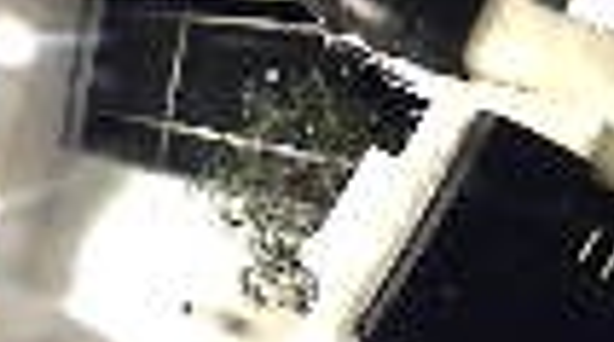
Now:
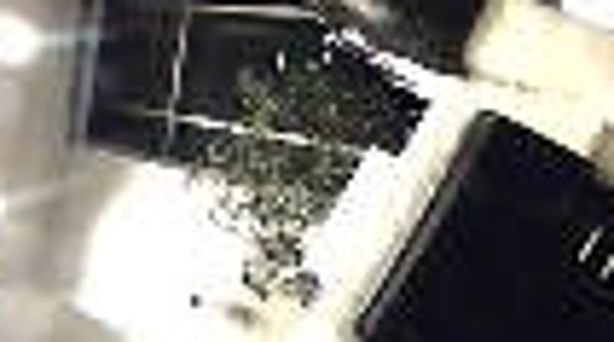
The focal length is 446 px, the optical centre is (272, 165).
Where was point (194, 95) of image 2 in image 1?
[191, 104]
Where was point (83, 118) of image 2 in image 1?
[79, 123]
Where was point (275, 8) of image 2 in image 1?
[272, 20]
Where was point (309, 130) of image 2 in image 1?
[307, 142]
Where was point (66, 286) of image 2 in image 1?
[58, 292]
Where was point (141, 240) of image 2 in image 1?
[135, 243]
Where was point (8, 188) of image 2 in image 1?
[2, 189]
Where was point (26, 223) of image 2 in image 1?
[18, 224]
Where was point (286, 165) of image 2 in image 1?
[283, 176]
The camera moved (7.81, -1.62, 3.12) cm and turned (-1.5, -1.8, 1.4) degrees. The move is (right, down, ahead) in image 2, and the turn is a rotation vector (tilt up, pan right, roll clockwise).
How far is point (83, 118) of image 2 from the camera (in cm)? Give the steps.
In image 1: (79, 123)
Lens distortion: too large to triangulate
Estimated depth ≈ 416.6 cm
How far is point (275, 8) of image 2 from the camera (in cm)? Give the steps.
In image 1: (272, 20)
Lens distortion: small
Without the rotation = (272, 20) rotated by (1.5, 1.8, -1.4) degrees = (282, 7)
Disparity in x = 282 - 275 = 7 px, too small to triangulate
Estimated depth ≈ 353.1 cm
